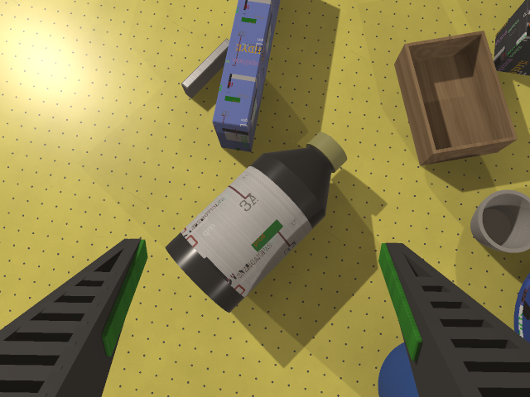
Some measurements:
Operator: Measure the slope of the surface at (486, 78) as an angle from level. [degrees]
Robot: 90
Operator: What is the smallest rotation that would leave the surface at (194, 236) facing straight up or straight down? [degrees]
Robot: 36
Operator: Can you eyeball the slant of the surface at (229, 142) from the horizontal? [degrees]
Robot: 90
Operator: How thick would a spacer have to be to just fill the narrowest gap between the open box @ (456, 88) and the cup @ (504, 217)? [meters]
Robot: 0.04
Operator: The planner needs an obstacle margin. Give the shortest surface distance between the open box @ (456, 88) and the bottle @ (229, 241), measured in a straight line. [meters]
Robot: 0.06
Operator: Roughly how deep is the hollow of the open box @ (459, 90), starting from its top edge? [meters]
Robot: 0.03
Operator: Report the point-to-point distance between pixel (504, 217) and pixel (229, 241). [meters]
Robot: 0.22
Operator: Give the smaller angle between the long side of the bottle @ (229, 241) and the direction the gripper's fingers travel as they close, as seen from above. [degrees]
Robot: 46
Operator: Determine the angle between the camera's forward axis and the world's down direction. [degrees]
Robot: 12
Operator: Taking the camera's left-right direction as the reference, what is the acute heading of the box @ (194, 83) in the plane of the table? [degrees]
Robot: 48
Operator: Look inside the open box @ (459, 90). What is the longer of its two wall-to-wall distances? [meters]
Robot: 0.09
